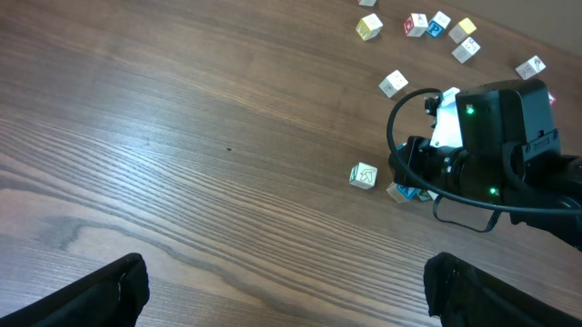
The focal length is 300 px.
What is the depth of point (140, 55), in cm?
45.8
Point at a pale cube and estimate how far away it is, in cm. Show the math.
Location: (416, 23)
Edges: (404, 25), (427, 25)
Size in the image = 427 − 404 = 23 px
True size ≈ 4.2 cm
Depth = focal length × true size / size in the image = 300 × 4.2 / 23 = 54.8 cm
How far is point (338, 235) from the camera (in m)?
0.438
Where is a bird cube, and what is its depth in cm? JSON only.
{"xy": [370, 25], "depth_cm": 52.2}
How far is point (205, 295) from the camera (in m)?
0.385
